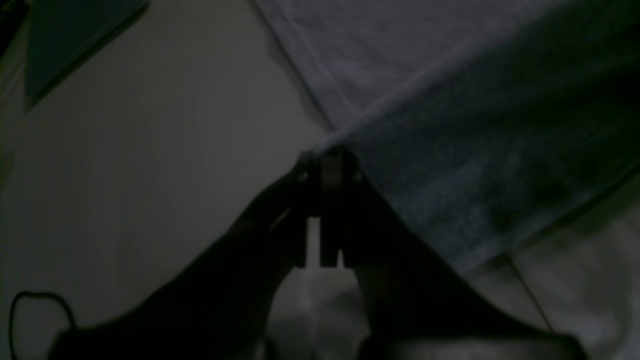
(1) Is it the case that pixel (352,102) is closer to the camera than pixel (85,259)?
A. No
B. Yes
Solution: B
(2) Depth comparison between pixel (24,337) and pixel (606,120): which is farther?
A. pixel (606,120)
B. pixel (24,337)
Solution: B
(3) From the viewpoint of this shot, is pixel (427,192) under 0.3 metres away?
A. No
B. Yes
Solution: B
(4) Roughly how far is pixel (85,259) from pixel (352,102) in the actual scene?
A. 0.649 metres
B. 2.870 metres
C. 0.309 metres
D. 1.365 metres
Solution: C
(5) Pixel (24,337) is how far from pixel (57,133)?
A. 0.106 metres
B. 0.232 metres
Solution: B
